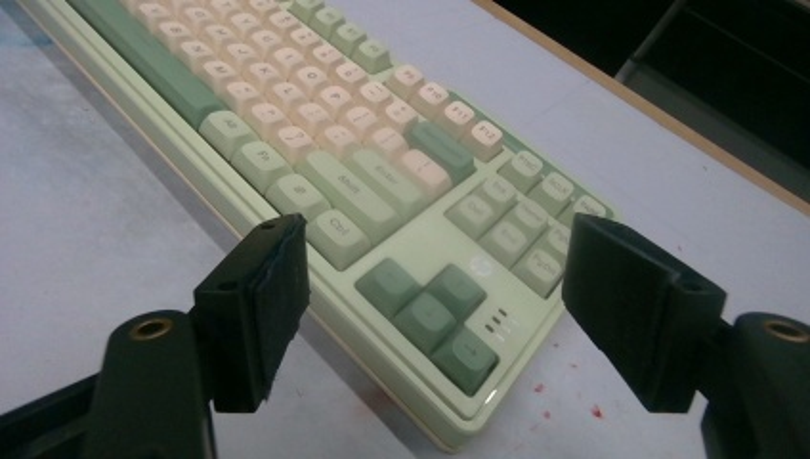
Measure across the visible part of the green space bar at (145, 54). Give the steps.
True size ≈ 1.7 cm
Opposite edges: (134, 67), (158, 42)
Size in pixels = √((158 - 134)² + (67 - 42)²) = 35 px
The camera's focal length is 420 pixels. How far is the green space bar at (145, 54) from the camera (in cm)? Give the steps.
Distance = focal length × true size / size in pixels = 420 × 1.7 / 35 = 20.4 cm
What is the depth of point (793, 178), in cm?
132.4
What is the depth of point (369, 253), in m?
0.17
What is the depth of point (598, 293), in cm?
9.1
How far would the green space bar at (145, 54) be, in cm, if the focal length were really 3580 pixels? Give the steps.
Distance = focal length × true size / size in pixels = 3580 × 1.7 / 35 = 173.9 cm
